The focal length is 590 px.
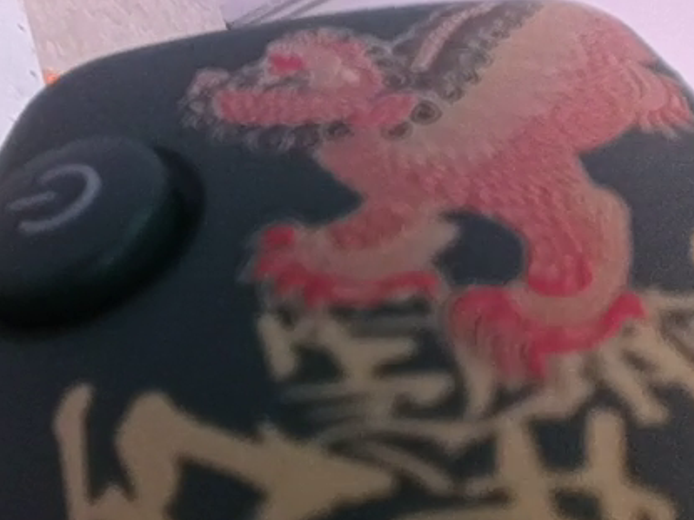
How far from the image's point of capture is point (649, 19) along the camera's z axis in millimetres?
713

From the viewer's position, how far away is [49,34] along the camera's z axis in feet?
1.415

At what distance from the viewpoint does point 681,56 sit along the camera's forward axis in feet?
2.297

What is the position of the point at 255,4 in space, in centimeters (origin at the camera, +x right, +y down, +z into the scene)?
(-13.7, -39.8, 85.3)

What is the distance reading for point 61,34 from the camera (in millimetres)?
448

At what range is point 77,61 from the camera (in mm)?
459

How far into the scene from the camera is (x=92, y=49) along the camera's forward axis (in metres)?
0.486

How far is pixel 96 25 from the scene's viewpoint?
0.501 m

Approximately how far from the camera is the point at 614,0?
72.8cm

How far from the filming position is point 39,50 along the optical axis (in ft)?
1.357
